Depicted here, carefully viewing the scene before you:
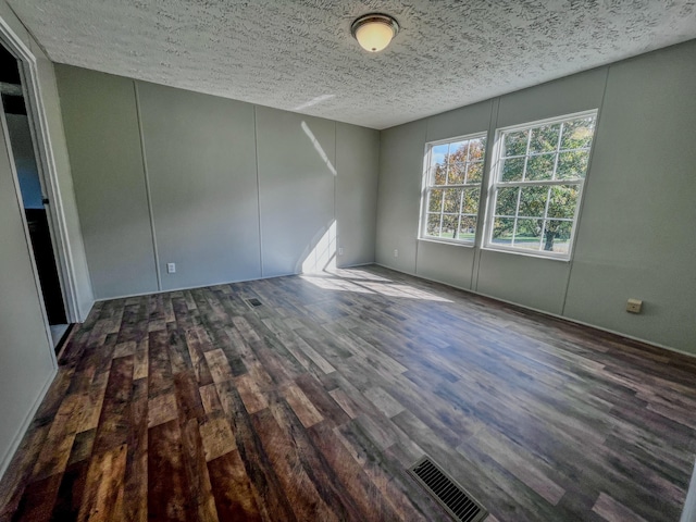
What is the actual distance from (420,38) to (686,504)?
3.14m

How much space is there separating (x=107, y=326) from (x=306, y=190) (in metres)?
3.13

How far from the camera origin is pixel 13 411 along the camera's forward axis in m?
1.41

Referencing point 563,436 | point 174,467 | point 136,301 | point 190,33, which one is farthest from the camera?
point 136,301

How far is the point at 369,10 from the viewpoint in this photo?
195 cm

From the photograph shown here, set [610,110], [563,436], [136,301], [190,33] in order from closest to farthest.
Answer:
[563,436] < [190,33] < [610,110] < [136,301]

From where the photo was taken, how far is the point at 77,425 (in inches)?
60.2

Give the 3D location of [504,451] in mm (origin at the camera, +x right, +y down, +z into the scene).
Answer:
(810, 991, 1446)

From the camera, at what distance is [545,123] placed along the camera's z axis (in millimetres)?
3150

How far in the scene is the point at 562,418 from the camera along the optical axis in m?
1.68

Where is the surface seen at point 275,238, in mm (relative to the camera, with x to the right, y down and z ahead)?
(-1172, -361, 4516)

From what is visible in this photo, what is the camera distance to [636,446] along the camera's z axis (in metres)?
1.49

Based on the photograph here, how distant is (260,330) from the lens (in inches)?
107

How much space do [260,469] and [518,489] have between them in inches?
46.3

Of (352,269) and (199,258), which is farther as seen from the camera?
(352,269)

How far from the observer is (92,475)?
1247mm

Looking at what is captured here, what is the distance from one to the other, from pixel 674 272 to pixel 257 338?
375cm

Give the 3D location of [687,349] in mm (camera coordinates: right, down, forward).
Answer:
(2938, 766, 2408)

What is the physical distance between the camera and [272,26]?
7.04 feet

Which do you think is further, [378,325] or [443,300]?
[443,300]

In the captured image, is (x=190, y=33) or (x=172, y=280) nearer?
(x=190, y=33)

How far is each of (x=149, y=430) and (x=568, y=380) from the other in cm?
275

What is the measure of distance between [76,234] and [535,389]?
14.9 ft
